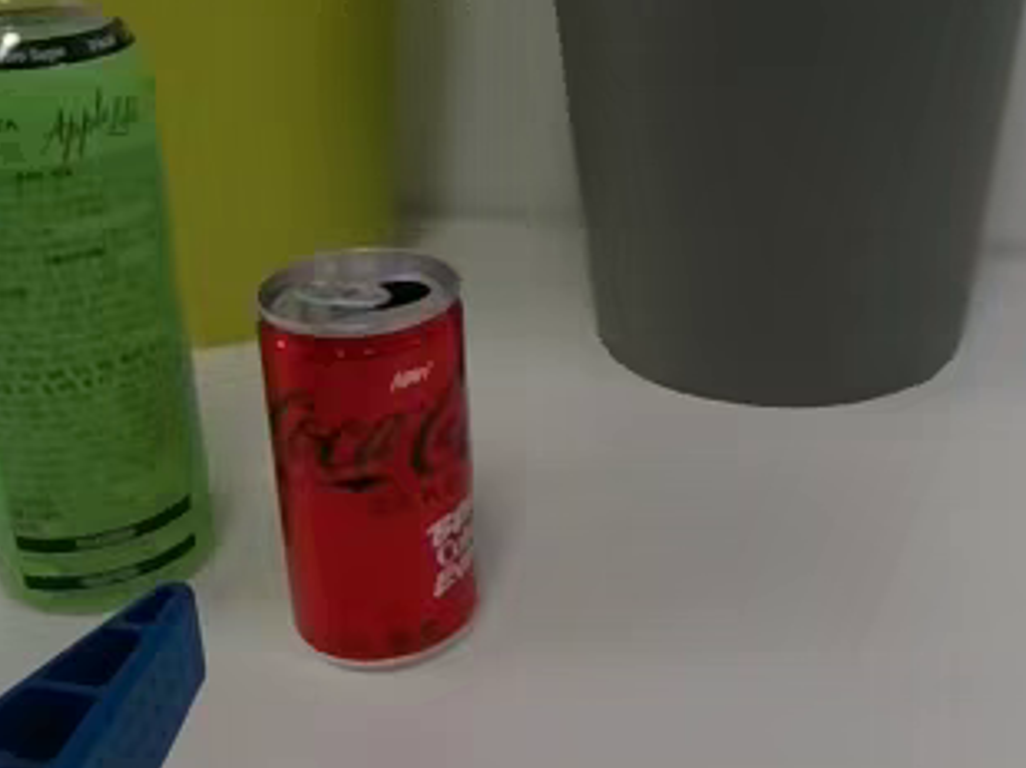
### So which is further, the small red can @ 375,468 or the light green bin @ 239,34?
light green bin

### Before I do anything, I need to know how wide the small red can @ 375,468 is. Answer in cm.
5

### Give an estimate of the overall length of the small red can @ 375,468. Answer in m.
0.11

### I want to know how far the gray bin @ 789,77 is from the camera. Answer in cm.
44

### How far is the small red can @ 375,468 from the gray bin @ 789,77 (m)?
0.19

